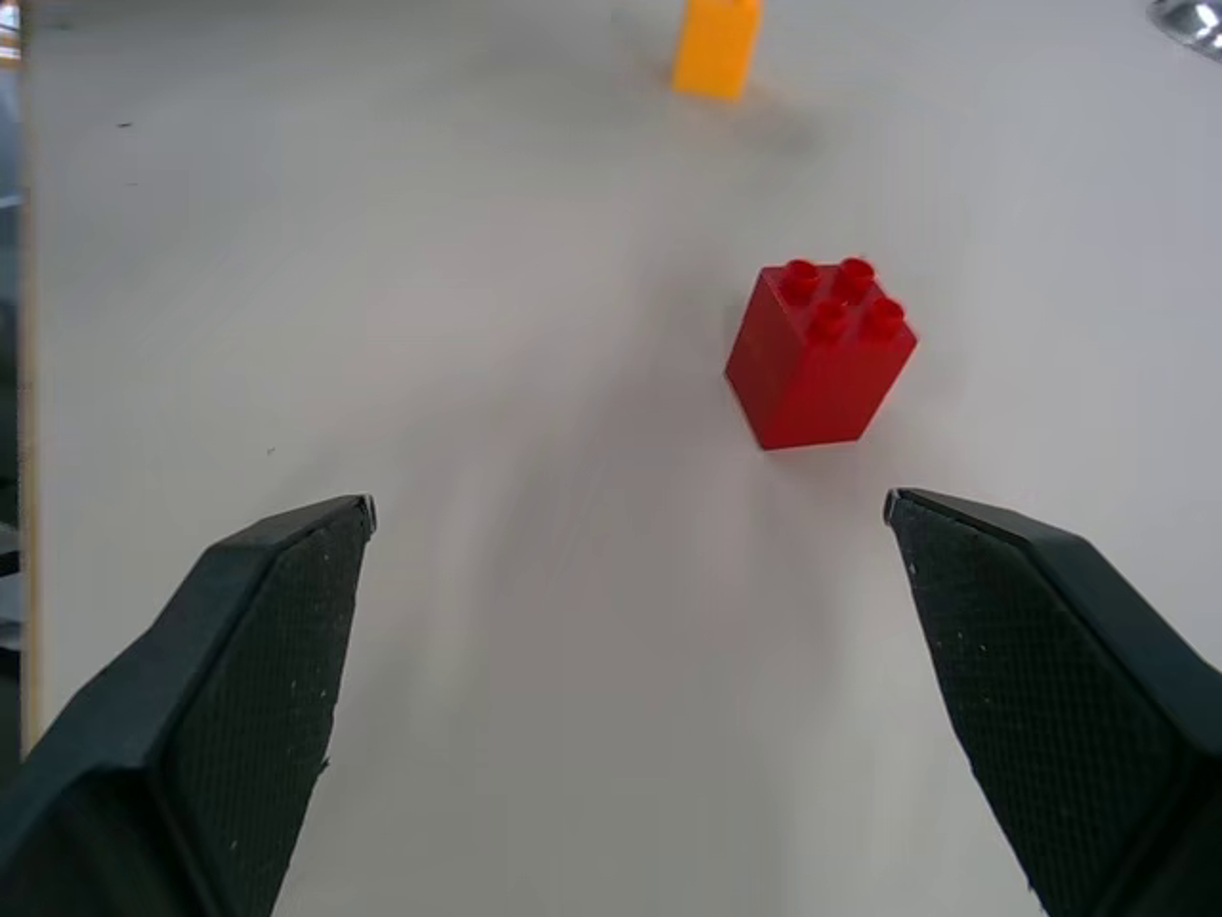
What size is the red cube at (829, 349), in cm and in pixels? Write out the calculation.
Actual span: about 5.0 cm
Opposite edges: (730, 360), (915, 341)
Apparent span = sqrt((915 - 730)^2 + (360 - 341)^2) = 186 px
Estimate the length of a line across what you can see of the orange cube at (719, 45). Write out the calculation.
Actual span: about 3.0 cm
Opposite edges: (681, 38), (750, 52)
Apparent span = sqrt((750 - 681)^2 + (52 - 38)^2) = 70 px
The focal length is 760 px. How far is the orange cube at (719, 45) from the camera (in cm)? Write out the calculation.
Depth = focal length * actual span / apparent span = 760 * 3.0 / 70 = 32.6 cm
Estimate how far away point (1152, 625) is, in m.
0.065
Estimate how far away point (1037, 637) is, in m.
0.070
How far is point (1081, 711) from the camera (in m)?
0.065
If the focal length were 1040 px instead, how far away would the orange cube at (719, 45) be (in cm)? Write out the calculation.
Depth = focal length * actual span / apparent span = 1040 * 3.0 / 70 = 44.6 cm
